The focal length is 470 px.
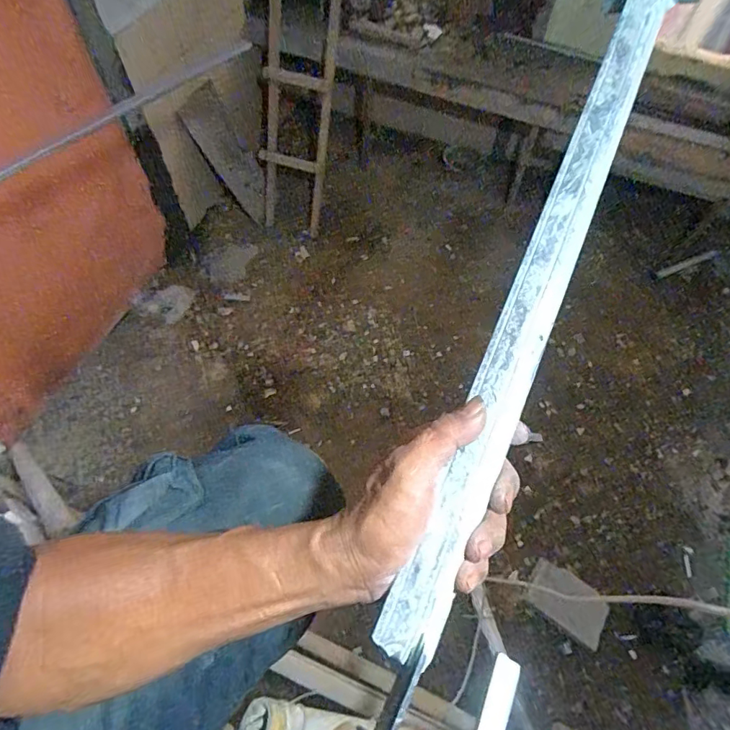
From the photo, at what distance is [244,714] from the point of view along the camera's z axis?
1.825 ft

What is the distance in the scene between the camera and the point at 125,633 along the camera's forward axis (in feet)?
0.919

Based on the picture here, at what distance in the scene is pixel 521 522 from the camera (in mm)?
2237

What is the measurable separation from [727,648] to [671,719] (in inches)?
13.38

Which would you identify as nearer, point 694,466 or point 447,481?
point 447,481

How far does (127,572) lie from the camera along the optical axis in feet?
0.942

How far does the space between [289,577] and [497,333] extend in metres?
0.195

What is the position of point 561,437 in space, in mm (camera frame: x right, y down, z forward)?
(1000, 361, 2366)

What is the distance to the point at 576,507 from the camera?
2.211 meters

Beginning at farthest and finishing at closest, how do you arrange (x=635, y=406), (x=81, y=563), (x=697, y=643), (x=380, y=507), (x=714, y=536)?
(x=635, y=406), (x=714, y=536), (x=697, y=643), (x=81, y=563), (x=380, y=507)

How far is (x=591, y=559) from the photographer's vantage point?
205.8cm

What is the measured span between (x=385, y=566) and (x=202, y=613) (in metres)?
0.108

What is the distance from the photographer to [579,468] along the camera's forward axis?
2301 mm

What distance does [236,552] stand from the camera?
289mm

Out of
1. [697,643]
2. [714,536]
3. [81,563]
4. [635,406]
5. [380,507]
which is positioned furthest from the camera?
[635,406]

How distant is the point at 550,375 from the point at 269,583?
8.310 feet

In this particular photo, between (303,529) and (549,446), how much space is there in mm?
2336

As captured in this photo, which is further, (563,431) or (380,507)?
(563,431)

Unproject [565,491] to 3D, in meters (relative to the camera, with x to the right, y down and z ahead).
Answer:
(0.974, 0.604, 2.268)

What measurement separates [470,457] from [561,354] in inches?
100.49

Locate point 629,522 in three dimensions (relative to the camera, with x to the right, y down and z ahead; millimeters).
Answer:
(1233, 727, 2173)

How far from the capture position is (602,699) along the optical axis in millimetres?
1922

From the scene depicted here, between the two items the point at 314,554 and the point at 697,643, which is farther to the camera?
the point at 697,643
